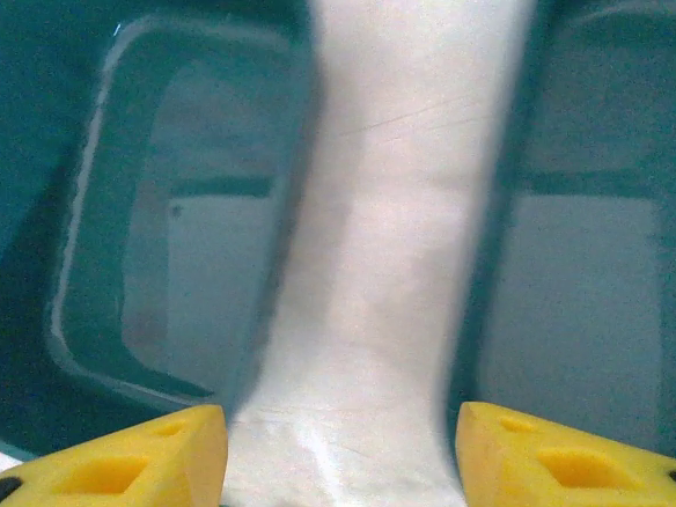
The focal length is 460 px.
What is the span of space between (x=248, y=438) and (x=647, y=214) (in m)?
0.225

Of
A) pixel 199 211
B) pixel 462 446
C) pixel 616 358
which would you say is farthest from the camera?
pixel 199 211

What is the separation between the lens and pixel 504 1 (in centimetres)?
22.2

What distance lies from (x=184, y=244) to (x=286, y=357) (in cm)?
8.5

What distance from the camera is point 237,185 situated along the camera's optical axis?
0.249m

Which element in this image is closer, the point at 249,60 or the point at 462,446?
the point at 462,446

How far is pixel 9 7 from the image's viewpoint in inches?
8.28

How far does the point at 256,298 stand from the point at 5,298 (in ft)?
0.446

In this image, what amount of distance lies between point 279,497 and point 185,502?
19.4 cm

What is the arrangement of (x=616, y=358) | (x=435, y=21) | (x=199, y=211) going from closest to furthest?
(x=616, y=358), (x=435, y=21), (x=199, y=211)

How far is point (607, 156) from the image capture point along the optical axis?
208 mm

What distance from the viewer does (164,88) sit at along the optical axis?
258 millimetres

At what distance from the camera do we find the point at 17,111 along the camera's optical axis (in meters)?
0.227

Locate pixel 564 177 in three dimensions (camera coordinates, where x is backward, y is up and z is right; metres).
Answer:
(-0.212, 0.035, 0.105)

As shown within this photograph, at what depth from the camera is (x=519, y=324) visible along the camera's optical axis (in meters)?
0.216

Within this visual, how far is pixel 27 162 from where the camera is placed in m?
0.237

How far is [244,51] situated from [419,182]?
0.120 m

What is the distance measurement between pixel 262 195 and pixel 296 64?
0.072 meters

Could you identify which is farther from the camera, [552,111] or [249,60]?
[249,60]

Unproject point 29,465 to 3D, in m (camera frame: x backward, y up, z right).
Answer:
(-0.066, -0.032, -0.046)

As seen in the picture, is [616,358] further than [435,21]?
No

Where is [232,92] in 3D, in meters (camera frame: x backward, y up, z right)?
(-0.250, 0.089, -0.058)

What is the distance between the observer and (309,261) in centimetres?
23.9
